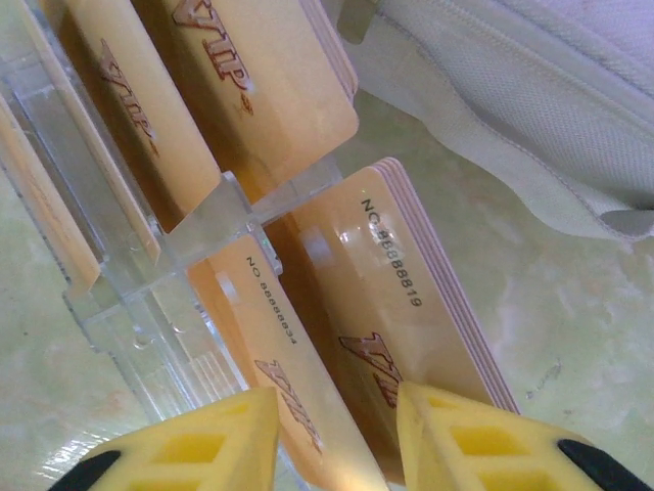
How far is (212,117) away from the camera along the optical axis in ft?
0.361

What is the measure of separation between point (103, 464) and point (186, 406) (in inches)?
4.82

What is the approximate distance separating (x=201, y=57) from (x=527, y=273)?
18.4 cm

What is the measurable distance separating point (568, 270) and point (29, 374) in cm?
26.5

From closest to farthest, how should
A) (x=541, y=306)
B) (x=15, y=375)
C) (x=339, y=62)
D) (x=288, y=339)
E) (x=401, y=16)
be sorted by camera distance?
1. (x=339, y=62)
2. (x=288, y=339)
3. (x=401, y=16)
4. (x=15, y=375)
5. (x=541, y=306)

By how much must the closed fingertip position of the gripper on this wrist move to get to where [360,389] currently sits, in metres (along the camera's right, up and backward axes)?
(0.007, -0.004, -0.021)

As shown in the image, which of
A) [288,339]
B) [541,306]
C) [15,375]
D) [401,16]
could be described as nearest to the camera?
[288,339]

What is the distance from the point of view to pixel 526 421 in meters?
0.070

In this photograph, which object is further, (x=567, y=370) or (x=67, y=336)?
(x=567, y=370)

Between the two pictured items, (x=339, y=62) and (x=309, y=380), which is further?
(x=309, y=380)

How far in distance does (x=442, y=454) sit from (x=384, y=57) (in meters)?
0.130

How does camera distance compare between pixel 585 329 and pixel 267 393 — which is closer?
pixel 267 393

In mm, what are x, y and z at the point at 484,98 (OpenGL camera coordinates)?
(57, 55, -146)

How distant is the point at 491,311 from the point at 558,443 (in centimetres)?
14.9

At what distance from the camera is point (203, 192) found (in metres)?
0.099

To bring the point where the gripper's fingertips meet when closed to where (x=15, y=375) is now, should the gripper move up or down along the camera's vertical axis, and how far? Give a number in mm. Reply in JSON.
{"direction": "down", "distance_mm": 19}

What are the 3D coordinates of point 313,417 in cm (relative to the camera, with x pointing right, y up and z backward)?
(-0.5, -4.8, -11.2)

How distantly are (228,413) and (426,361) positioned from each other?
0.146 ft

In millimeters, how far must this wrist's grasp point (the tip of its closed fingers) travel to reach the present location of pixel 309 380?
14

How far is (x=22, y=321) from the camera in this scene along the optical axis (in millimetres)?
170

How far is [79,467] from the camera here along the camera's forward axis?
0.196 feet

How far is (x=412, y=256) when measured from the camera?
0.270 feet

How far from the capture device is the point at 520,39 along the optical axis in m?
0.118

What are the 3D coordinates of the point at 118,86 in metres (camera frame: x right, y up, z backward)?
(-0.060, 0.045, -0.111)

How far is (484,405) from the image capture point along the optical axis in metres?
0.077

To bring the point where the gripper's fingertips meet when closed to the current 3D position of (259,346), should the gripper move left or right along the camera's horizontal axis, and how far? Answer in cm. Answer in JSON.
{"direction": "left", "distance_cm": 2.3}

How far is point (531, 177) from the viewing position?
152 mm
